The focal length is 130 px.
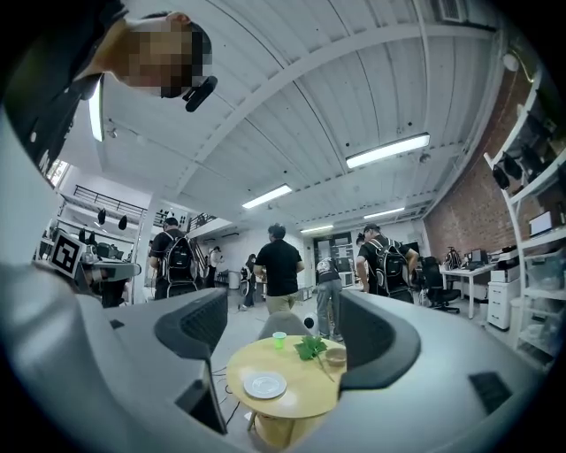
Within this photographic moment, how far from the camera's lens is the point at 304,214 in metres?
4.503

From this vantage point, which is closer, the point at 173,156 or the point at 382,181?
the point at 173,156

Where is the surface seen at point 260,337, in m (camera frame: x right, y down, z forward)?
(-0.168, 0.901, 0.876)

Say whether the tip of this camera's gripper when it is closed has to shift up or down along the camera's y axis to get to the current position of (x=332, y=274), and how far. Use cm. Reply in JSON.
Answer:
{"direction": "down", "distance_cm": 72.2}

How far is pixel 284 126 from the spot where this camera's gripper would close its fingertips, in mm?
2004

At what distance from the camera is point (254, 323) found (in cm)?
241.4

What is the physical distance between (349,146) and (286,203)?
2000 millimetres

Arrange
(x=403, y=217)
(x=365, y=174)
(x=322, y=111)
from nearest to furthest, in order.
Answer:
(x=322, y=111)
(x=365, y=174)
(x=403, y=217)

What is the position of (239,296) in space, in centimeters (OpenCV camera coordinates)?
(-134.6, 229.4, 385.4)

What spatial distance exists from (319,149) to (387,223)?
14.459 feet

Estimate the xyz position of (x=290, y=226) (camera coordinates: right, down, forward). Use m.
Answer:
(0.348, 0.078, 5.119)

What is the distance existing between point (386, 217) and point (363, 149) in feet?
11.522

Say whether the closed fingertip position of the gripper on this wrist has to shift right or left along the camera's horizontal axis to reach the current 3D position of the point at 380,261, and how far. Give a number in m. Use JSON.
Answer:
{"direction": "right", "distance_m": 0.968}

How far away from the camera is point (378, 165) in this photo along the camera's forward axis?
6.793 ft

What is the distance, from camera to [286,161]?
220.2 cm

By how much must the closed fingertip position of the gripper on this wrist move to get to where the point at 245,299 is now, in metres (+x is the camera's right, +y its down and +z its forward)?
(-1.047, 2.130, 3.435)

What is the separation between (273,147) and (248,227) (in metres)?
4.037

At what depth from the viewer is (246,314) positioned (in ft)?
9.564

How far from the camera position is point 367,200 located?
134.34 inches

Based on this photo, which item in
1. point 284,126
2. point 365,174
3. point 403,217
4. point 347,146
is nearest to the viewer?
point 284,126

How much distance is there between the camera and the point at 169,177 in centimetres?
239.4

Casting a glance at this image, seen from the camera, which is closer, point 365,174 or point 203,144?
point 203,144

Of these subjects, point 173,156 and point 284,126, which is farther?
point 173,156

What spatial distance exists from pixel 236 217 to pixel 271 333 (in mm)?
3872

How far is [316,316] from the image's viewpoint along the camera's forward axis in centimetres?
193.0

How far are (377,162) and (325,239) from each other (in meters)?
3.978

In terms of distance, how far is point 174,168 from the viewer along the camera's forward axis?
2.167 meters
